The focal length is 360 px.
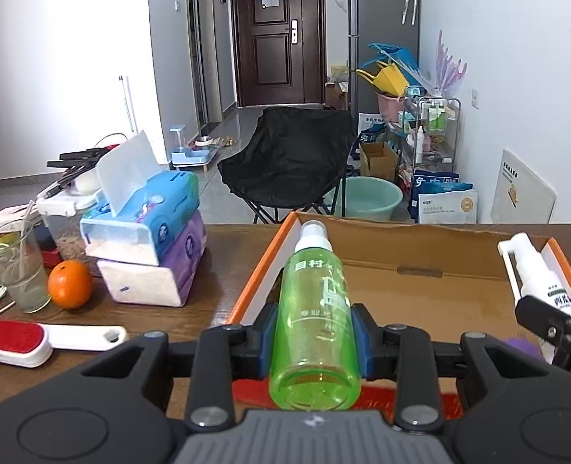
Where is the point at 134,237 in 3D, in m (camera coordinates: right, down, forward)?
(-0.160, 0.006, 0.357)

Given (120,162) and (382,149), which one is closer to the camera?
(120,162)

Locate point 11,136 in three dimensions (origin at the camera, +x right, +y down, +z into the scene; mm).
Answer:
(-2707, -896, 2673)

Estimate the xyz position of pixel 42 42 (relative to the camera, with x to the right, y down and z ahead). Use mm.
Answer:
(-2087, -1546, 2188)

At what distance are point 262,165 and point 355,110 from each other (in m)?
1.564

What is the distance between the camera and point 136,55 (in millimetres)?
2269

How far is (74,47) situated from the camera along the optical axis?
7.295 feet

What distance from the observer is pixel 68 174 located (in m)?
0.413

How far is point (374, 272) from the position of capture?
0.441 metres

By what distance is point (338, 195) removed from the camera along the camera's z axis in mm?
1724

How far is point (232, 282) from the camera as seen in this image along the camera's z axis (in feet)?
1.472

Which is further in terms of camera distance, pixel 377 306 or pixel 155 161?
pixel 155 161

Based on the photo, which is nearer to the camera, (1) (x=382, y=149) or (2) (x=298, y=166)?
(2) (x=298, y=166)

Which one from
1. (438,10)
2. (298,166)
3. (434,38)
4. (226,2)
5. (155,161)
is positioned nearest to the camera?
(155,161)

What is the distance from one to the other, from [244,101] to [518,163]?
398.5cm

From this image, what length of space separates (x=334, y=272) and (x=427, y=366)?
8.0cm

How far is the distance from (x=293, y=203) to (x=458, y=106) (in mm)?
1091

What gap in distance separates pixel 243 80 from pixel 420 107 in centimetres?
327.2

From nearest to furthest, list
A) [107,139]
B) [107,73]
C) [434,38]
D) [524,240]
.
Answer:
[524,240] → [434,38] → [107,73] → [107,139]

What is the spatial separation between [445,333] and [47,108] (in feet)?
10.985

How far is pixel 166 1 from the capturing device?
236.3cm

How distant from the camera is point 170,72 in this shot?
2.661 meters

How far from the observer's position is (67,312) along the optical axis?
40.6 cm
